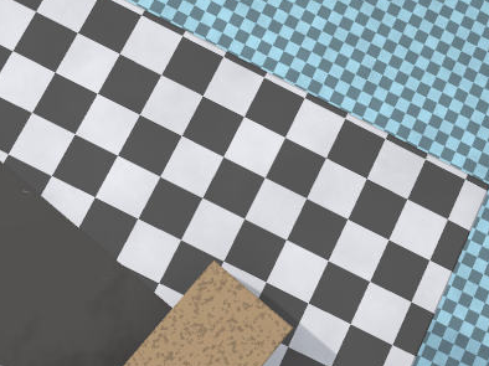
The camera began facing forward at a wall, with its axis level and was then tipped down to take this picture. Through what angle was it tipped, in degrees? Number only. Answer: 79
